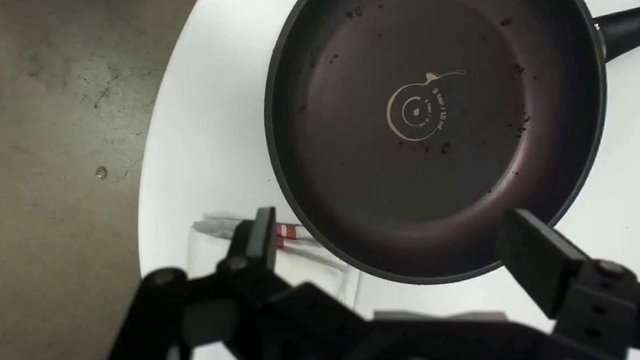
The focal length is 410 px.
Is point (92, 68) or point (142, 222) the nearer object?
point (142, 222)

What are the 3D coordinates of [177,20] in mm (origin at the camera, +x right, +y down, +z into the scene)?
(-363, -408, 1028)

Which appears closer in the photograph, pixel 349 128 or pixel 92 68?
pixel 349 128

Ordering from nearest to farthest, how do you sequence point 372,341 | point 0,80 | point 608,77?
point 372,341 < point 608,77 < point 0,80

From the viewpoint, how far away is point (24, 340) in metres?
1.123

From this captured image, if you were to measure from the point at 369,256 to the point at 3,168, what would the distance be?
3.568ft

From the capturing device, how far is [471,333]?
0.309ft

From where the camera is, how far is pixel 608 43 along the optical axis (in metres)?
0.393

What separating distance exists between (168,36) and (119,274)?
667 mm

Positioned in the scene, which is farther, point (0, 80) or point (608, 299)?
point (0, 80)

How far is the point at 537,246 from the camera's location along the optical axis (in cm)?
13.9

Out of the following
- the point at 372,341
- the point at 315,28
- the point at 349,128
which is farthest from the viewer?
the point at 349,128

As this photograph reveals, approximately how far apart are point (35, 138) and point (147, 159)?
0.868 metres

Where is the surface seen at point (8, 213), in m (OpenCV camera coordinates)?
(-0.821, 0.088, 1.055)

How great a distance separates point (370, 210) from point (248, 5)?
0.227 meters

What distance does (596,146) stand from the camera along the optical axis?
15.24 inches

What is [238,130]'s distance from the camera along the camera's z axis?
38.9 cm

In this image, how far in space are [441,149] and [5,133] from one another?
110.5 cm

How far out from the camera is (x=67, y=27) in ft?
3.265

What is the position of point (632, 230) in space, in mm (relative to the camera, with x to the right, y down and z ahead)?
(364, 59, 489)

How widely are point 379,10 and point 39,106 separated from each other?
3.279ft

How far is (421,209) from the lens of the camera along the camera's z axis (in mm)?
430

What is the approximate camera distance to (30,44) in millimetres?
990
